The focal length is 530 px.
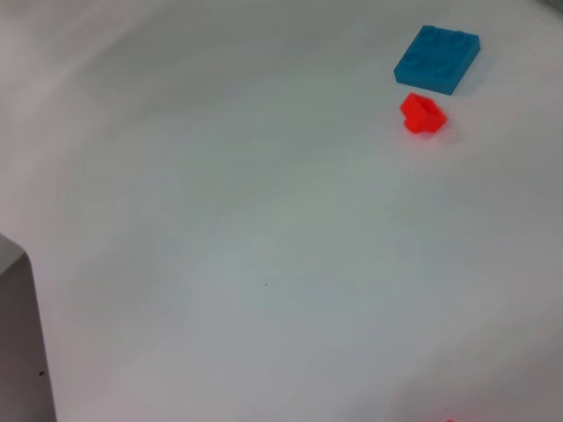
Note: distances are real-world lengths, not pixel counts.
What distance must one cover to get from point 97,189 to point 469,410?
10.44 inches

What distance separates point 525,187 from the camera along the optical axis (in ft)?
0.79

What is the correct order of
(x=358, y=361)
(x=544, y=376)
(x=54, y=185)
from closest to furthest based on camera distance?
(x=544, y=376), (x=358, y=361), (x=54, y=185)

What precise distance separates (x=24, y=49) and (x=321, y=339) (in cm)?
41.8

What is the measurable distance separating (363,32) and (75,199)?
0.22m

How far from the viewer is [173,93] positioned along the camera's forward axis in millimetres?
376

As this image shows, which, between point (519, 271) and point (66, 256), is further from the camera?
point (66, 256)

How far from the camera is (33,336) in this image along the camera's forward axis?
318 millimetres

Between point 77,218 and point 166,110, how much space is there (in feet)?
0.31

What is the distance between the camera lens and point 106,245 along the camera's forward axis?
0.33 m

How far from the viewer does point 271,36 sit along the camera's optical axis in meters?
0.36

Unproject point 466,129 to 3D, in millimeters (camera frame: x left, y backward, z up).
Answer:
(-89, -266, 41)

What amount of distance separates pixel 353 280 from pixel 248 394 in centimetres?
7.1

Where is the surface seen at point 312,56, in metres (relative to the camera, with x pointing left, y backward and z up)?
(-0.016, -0.337, 0.098)

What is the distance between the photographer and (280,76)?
0.34 meters

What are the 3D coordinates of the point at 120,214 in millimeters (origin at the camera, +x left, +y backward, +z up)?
(105, -338, -1)

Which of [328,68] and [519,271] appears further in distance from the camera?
[328,68]

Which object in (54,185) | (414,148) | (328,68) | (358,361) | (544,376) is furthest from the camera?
(54,185)

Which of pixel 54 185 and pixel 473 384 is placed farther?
pixel 54 185

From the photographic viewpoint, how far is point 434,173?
26.1cm

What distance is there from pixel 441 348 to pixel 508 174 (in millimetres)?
86

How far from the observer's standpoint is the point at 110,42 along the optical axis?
44.2 centimetres

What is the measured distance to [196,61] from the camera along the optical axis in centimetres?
38.2
